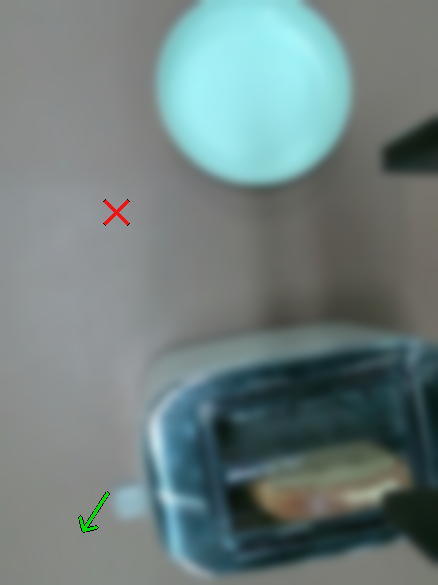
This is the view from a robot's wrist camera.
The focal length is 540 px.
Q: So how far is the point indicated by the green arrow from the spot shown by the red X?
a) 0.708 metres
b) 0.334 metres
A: b
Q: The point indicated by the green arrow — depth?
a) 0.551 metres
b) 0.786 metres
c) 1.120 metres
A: a
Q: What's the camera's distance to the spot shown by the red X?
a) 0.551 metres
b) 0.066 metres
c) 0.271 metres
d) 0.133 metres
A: a
